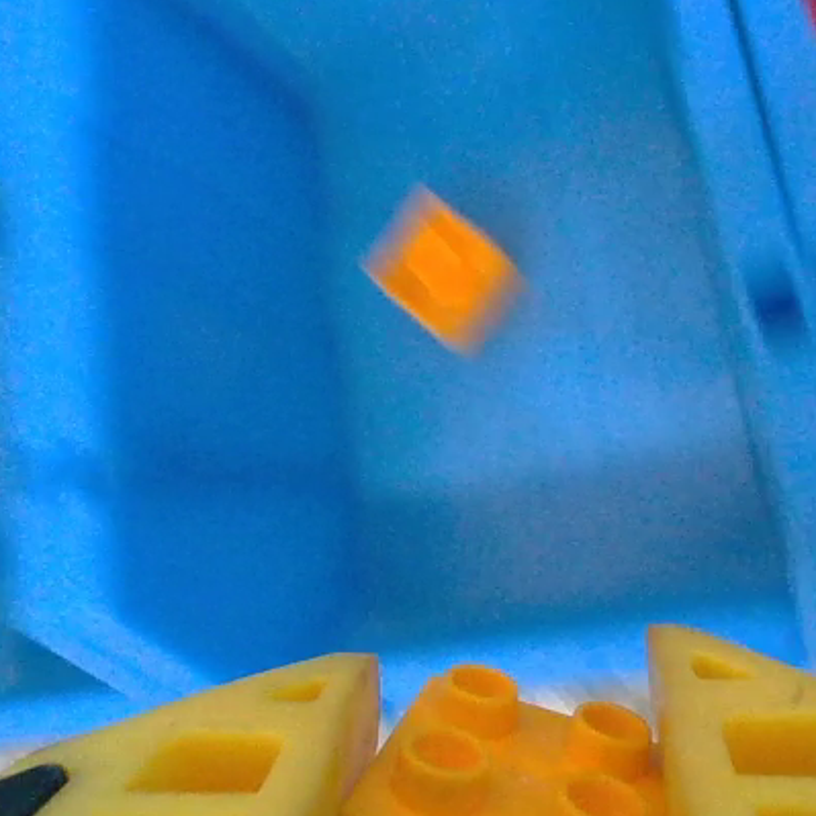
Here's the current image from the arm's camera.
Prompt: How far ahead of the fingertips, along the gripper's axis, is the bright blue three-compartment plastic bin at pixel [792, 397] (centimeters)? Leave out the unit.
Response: 3.6

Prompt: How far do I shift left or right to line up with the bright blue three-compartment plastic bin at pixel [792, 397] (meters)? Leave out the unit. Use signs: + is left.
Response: -0.044

